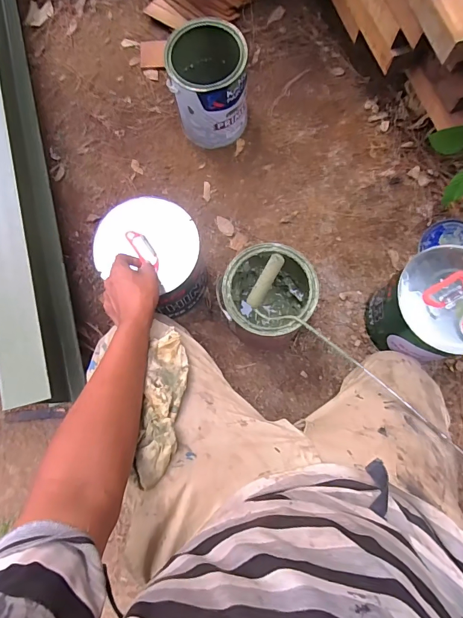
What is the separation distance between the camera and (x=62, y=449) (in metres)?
0.36

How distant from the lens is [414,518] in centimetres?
46.0

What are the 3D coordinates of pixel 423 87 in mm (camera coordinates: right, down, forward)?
(417, -481, 812)

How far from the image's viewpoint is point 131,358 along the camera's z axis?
478 millimetres

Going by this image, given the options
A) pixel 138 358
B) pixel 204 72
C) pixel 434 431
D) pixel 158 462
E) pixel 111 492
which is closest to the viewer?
pixel 111 492

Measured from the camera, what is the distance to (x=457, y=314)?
0.62 m

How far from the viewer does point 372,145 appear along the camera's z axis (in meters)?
0.88

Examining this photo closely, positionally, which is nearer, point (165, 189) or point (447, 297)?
point (447, 297)

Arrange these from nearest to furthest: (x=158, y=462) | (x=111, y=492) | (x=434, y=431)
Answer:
1. (x=111, y=492)
2. (x=158, y=462)
3. (x=434, y=431)

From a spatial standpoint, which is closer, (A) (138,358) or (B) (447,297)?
(A) (138,358)

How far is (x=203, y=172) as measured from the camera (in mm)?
902

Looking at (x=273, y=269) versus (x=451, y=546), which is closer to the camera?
(x=451, y=546)

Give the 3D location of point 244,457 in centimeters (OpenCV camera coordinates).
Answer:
(1.7, 19.1, 48.0)

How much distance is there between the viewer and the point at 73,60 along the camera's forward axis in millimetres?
988

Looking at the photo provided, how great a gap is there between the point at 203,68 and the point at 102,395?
79.0 centimetres

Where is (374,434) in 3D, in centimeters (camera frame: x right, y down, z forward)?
(20.6, 18.2, 54.1)

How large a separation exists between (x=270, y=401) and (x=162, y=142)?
2.201 feet

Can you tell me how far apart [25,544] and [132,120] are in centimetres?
93.5

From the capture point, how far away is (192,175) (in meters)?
0.90

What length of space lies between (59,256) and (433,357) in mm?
757

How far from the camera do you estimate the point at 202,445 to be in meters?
0.48

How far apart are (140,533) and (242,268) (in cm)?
43.0

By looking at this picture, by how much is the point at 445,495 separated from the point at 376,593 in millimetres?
290
